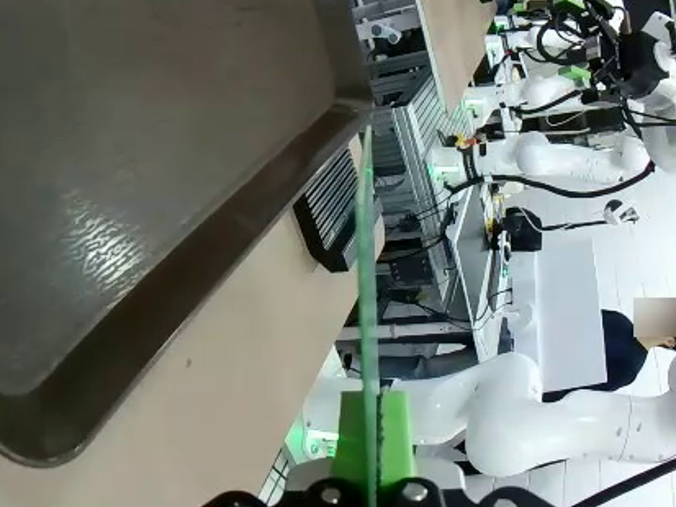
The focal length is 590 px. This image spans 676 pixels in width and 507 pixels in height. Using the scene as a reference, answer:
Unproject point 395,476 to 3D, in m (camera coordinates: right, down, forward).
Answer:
(0.011, 0.045, 0.113)

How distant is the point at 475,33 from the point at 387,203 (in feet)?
2.822

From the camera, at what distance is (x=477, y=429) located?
840mm

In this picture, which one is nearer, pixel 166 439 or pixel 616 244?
pixel 166 439

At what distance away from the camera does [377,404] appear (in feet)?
0.422

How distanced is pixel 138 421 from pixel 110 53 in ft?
1.023

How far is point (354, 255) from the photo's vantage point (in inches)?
31.45

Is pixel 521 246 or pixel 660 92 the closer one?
pixel 660 92

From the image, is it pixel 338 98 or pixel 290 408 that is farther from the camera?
pixel 290 408

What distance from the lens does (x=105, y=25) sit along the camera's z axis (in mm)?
281

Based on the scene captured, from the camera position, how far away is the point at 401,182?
1.912 metres

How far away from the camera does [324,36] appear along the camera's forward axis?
0.472 m

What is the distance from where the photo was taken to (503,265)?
2.608m

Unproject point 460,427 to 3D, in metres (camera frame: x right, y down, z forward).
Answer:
(0.193, 0.278, 0.900)

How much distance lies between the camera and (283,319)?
2.345 feet

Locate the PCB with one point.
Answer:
(367, 288)

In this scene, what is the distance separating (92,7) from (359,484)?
0.889 feet

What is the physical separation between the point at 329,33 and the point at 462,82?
59.72 inches

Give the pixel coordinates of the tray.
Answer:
(97, 123)
